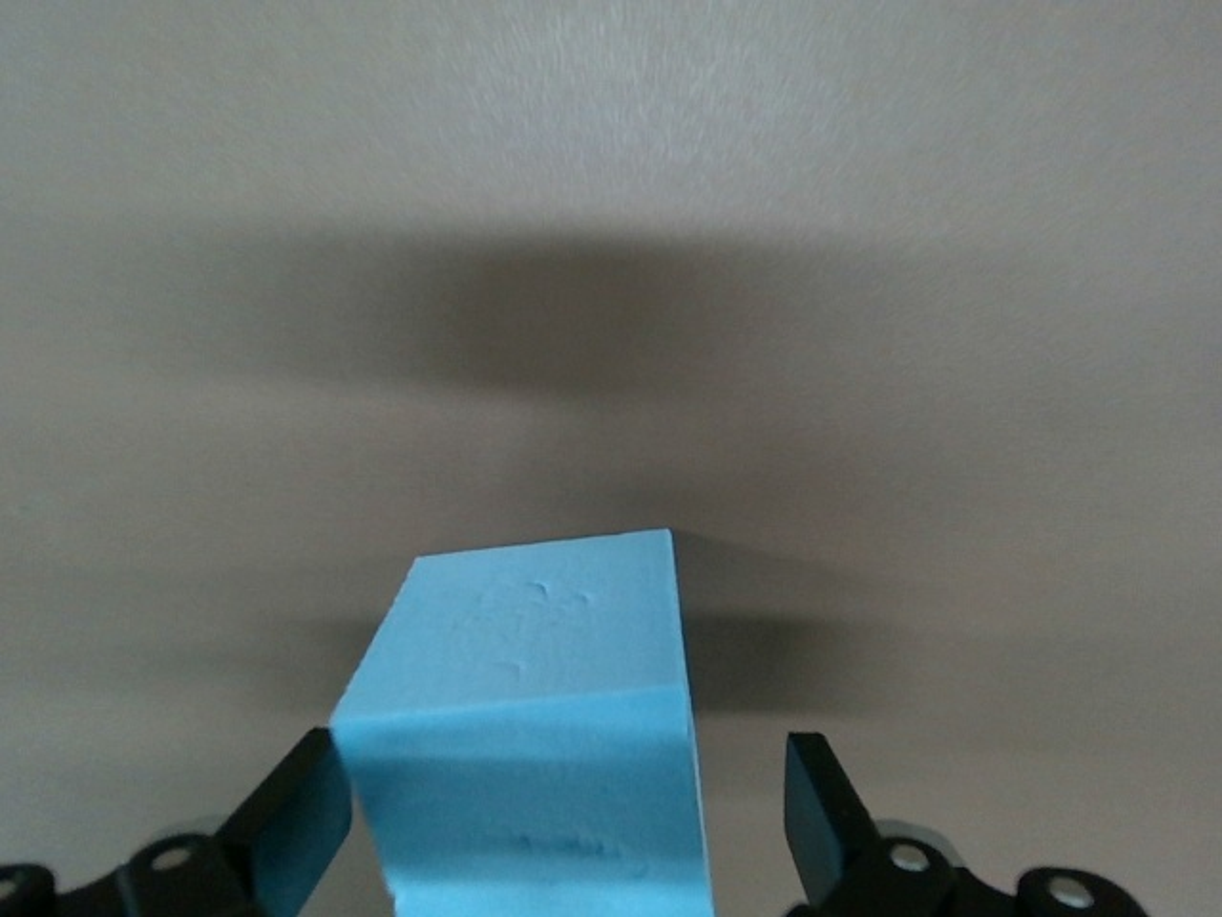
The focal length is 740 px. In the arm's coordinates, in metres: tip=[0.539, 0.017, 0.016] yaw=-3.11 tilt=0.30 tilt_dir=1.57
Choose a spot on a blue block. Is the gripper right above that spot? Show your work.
Blue block: pixel (516, 736)
Going straight down, the gripper lands at: (570, 746)
Error right in the picture: about -0.006 m
Error up in the picture: about 0.029 m
Picture right, in the arm's axes = (cos(yaw), sin(yaw)) = (cos(-3.11), sin(-3.11)) = (-1.000, -0.032)
Picture up, in the arm's axes = (-sin(yaw), cos(yaw)) = (0.032, -1.000)
Move = error right * picture right + error up * picture up = -0.006 * (-1.000, -0.032) + 0.029 * (0.032, -1.000) = (0.007, -0.029) m
Target = tip + move = (0.539, 0.017) + (0.007, -0.029) = (0.546, -0.012) m
Distance to move = sqrt(0.007^2 + (-0.029)^2) = 0.030 m
Lined up (within 0.02 m)? 0.030 >= 0.02, so no
